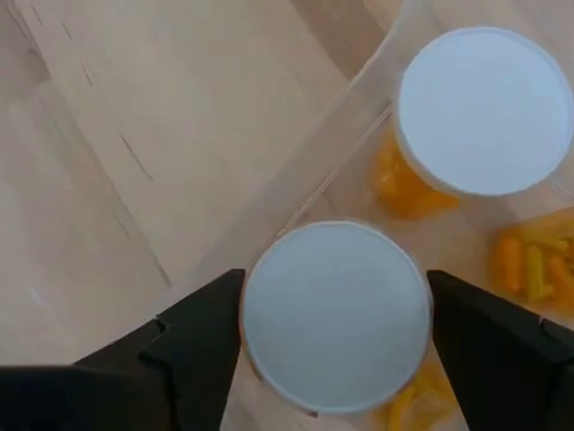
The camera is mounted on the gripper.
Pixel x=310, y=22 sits 177 millimetres from the camera.
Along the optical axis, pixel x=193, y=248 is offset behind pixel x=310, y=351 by 79 millimetres.
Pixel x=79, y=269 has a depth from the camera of 168 millimetres.
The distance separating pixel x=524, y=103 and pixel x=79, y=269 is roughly 172 millimetres.
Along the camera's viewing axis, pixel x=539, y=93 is 93 millimetres out.
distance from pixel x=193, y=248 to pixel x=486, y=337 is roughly 121 millimetres
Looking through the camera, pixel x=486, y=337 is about 76 millimetres away.
